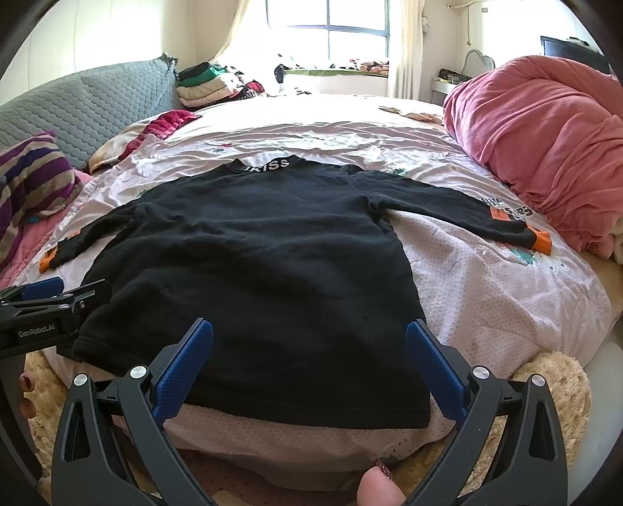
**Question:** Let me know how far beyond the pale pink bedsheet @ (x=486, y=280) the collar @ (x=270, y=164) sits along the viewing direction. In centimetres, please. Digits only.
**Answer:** 26.4

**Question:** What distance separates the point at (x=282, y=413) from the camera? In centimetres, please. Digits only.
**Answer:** 15.8

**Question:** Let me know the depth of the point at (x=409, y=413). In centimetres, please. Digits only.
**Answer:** 14.6

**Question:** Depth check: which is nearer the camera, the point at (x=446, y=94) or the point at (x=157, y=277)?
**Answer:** point at (x=157, y=277)

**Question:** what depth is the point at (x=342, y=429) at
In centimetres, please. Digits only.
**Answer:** 15.4

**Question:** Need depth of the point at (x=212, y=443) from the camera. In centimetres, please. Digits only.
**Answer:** 14.3

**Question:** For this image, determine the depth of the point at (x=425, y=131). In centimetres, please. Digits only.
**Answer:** 69.5

